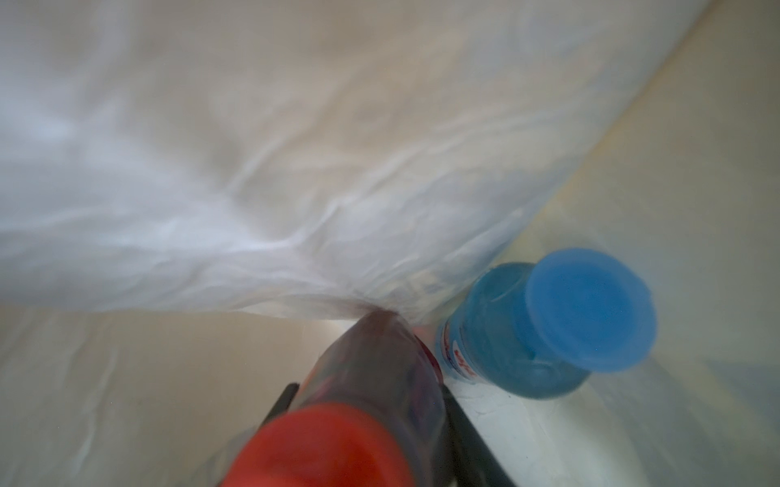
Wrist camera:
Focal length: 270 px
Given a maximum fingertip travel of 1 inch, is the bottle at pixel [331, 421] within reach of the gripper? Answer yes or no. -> No
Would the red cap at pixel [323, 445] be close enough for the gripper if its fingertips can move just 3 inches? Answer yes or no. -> Yes
